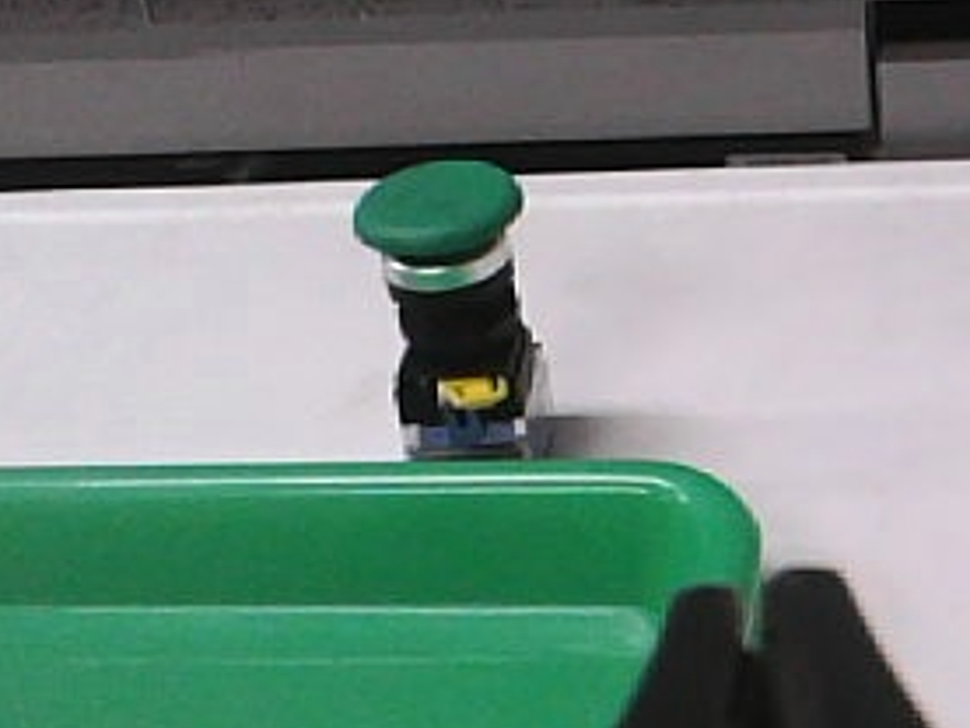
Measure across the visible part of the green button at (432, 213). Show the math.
Real span ≈ 3.7 cm
Opposite edges: (355, 213), (520, 213)
Span in pixels = 520 - 355 = 165 px
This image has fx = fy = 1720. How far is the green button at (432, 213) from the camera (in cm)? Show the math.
Distance = focal length × real span / span in pixels = 1720 × 3.7 / 165 = 38.6 cm
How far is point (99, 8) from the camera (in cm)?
54.4
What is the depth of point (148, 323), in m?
0.51
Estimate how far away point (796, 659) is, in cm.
9.8
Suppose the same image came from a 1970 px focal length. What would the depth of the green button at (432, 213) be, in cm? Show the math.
Distance = focal length × real span / span in pixels = 1970 × 3.7 / 165 = 44.2 cm
